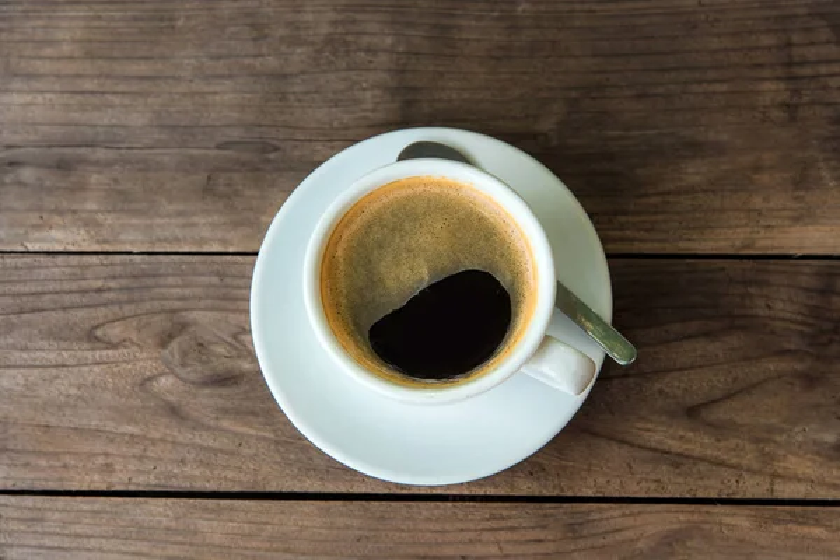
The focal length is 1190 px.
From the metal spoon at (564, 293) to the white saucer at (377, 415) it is 3.5 inches.
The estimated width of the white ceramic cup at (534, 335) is 3.4 inches.
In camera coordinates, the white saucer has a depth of 18.5 inches.
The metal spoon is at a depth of 18.3 inches.
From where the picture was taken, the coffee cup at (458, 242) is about 18.6 inches away.
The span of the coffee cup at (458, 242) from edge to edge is 3.7 inches.
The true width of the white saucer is 5.6 inches.
